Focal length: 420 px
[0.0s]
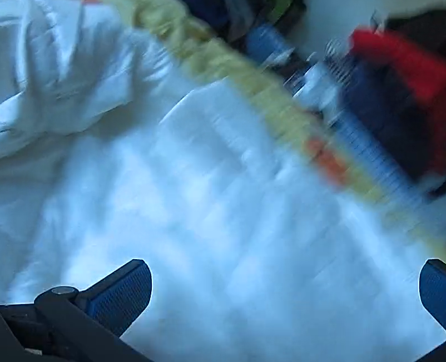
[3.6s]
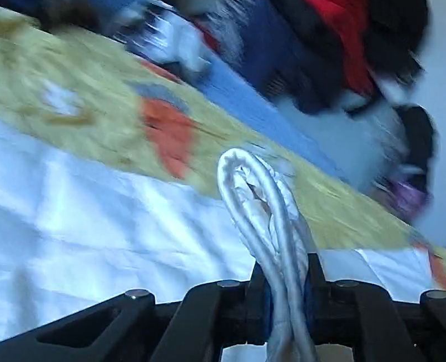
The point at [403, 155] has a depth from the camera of 1.649m.
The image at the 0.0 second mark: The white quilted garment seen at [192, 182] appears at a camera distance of 0.267m.
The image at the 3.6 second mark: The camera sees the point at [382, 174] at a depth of 1.655m.
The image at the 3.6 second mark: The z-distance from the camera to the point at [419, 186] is 1.760m.
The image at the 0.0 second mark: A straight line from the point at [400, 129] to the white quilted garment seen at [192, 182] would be 1.377m long.
